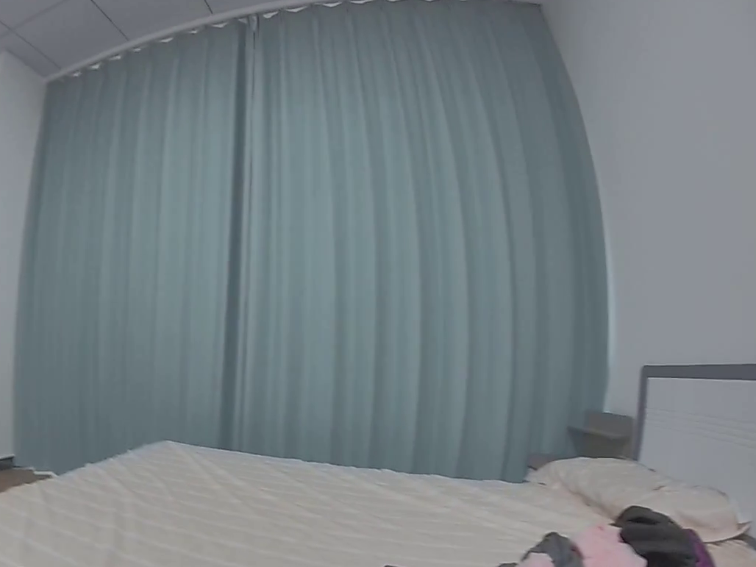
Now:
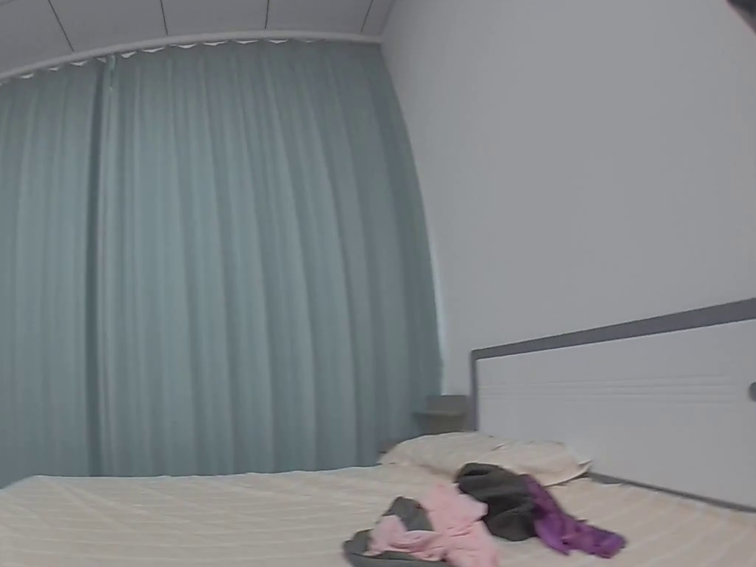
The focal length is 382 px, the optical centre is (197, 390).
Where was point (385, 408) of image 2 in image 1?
[540, 417]
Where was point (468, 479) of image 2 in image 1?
[632, 527]
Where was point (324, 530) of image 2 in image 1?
[462, 553]
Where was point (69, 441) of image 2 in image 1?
[202, 411]
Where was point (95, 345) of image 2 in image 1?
[237, 316]
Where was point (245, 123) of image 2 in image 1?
[401, 86]
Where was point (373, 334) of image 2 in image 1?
[537, 331]
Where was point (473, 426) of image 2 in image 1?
[633, 455]
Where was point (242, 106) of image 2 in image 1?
[397, 67]
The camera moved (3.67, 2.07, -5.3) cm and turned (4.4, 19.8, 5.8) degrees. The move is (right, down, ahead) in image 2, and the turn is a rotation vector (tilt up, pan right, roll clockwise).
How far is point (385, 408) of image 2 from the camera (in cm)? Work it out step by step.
Same point in image 1: (540, 417)
Lens distortion: too large to triangulate
Estimated depth: about 182.9 cm
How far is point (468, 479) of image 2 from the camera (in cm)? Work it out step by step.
Same point in image 1: (632, 527)
Lens distortion: too large to triangulate
Estimated depth: about 66.6 cm
